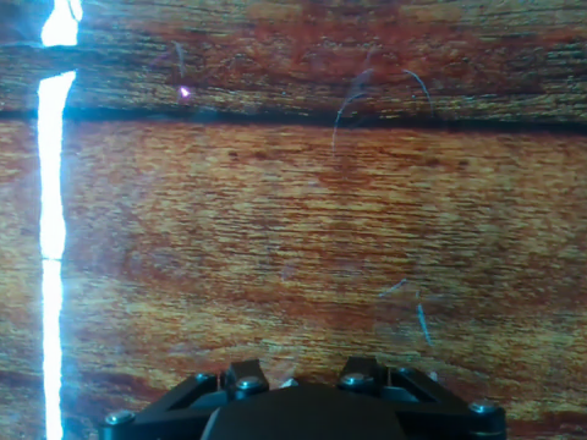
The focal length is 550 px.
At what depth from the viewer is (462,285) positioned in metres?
0.291

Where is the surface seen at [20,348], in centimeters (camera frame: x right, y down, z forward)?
(-16.6, 7.8, 34.3)

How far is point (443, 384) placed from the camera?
30.6cm

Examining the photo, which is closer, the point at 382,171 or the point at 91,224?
the point at 382,171

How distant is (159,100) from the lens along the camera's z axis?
292 millimetres

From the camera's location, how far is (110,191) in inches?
12.18

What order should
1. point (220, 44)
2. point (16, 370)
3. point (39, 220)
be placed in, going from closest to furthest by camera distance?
point (220, 44) < point (39, 220) < point (16, 370)

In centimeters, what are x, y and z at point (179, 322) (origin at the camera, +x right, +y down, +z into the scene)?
(-6.6, 5.9, 32.2)

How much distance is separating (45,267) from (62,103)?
0.314 ft

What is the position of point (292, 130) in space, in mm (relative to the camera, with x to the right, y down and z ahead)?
(0, -47, 285)

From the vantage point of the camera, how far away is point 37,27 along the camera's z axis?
29.3 centimetres

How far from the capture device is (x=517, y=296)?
28.8 centimetres

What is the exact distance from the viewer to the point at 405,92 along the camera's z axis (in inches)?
10.70

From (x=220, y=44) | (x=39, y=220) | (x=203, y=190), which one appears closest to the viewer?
(x=220, y=44)

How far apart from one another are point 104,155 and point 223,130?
69mm

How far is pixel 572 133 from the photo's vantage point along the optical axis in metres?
0.264

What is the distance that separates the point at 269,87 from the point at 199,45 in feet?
0.134

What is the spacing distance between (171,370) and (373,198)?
6.21 inches

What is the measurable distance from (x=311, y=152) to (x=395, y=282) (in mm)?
84

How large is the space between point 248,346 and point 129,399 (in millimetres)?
84

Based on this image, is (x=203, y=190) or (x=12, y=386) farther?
(x=12, y=386)

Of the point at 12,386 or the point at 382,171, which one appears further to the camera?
the point at 12,386

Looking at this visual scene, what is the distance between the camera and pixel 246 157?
292 mm
